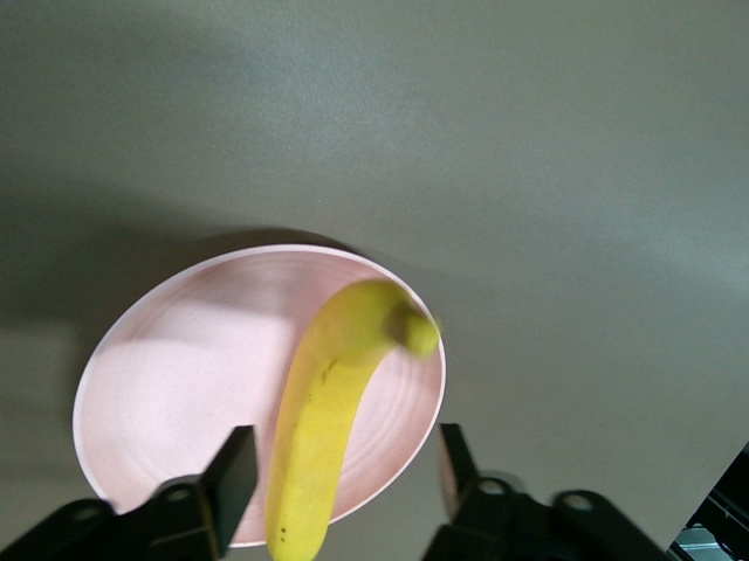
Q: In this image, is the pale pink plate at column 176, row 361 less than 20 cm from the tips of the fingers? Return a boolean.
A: true
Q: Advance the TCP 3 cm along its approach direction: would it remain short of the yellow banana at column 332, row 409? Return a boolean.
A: true
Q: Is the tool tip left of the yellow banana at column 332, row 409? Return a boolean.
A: false
